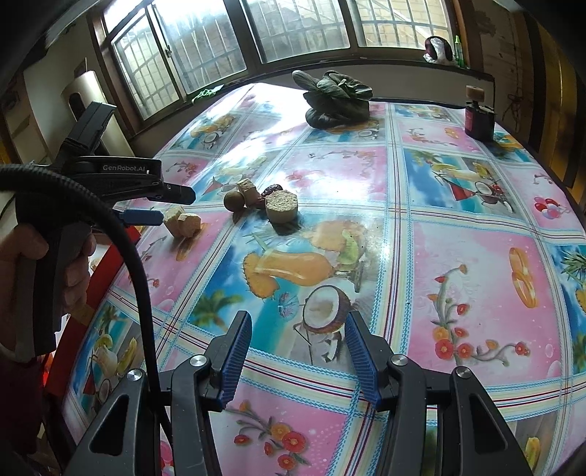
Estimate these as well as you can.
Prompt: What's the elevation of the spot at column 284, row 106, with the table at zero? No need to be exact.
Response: approximately 0.03 m

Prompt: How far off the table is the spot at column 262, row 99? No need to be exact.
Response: approximately 0.06 m

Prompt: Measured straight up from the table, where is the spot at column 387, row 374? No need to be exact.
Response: approximately 0.04 m

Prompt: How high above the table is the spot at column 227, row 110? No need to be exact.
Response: approximately 0.06 m

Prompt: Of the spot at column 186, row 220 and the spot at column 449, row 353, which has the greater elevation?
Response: the spot at column 186, row 220

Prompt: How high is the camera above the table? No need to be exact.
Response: approximately 0.13 m

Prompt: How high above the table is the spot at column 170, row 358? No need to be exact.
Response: approximately 0.00 m

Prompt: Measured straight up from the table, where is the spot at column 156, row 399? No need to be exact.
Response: approximately 0.07 m

